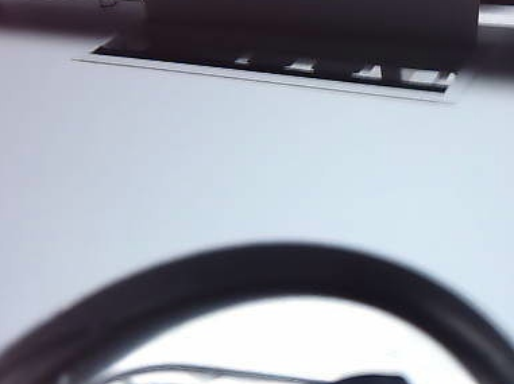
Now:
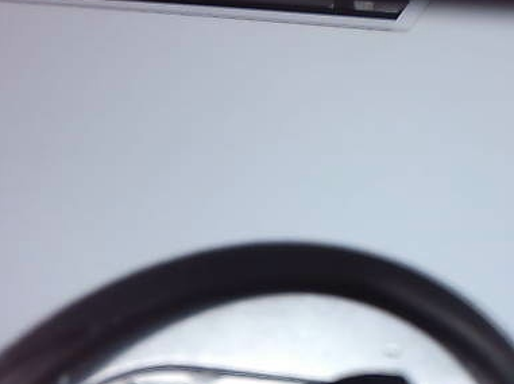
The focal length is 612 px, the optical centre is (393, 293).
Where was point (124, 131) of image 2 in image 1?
[193, 193]
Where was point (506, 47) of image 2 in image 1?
out of view
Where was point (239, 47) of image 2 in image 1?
[295, 115]
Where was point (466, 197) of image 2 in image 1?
[505, 268]
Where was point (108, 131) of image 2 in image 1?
[178, 193]
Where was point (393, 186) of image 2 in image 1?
[438, 255]
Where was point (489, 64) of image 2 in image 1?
out of view
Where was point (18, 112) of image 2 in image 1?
[95, 171]
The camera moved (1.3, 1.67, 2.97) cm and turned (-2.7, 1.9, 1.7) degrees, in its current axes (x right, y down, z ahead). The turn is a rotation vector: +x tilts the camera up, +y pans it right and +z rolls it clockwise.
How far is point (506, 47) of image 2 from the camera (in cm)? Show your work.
Match in image 1: out of view, so can't triangulate
Estimated depth ≈ 40.5 cm
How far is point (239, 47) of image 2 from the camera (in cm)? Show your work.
Match in image 1: (295, 115)
Lens distortion: small
With the camera's turn undone = (295, 115) rotated by (2.7, -1.9, -1.7) degrees = (267, 85)
Disparity in y = 85 − 47 = 38 px
Pixels from centre = 85 − 293 = -208 px
Depth = (focal length × move down − pixels from centre × move ahead) ÷ disparity = (612 × 1.67 − (-208) × 2.97) ÷ 38 = (1022.04 − (-617.76)) ÷ 38 = 1639.8 ÷ 38 = 43.2 cm
